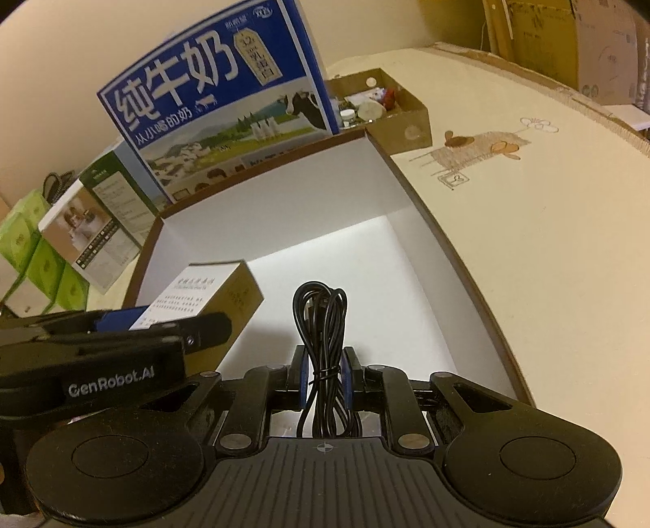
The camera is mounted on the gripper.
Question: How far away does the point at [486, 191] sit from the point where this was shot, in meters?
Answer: Roughly 0.332 m

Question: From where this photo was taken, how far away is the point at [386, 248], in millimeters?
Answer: Roughly 322 mm

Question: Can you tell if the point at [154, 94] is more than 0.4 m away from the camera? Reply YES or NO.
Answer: NO

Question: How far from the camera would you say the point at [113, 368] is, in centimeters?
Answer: Roughly 7.7 cm

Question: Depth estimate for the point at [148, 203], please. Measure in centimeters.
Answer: Roughly 40.5 cm

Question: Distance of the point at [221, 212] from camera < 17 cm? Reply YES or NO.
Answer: NO

